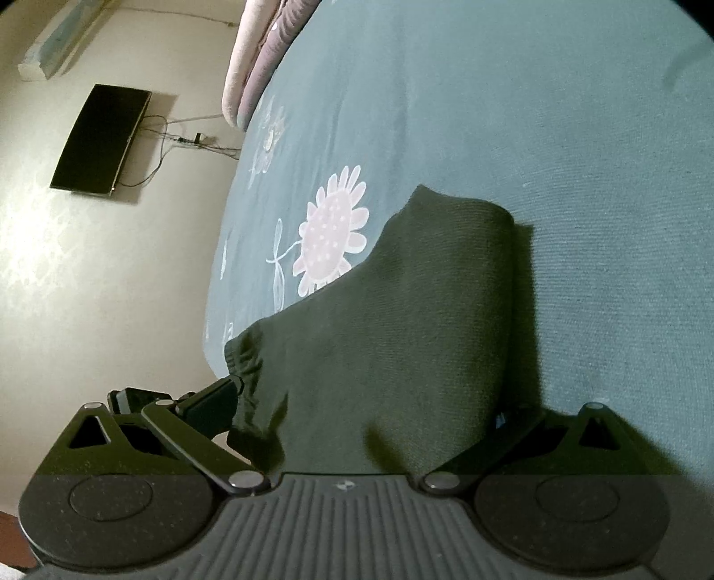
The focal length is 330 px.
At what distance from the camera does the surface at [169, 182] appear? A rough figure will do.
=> About 165 centimeters from the camera.
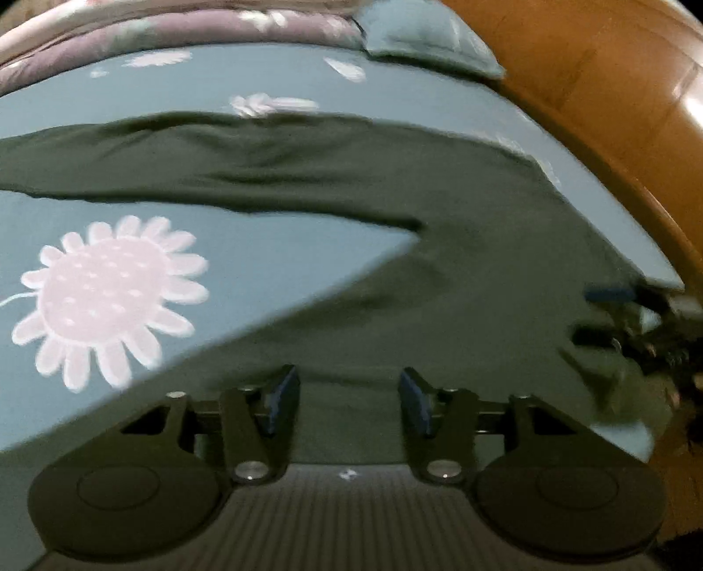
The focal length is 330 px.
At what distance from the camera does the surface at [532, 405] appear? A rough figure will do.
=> About 8 centimeters from the camera.
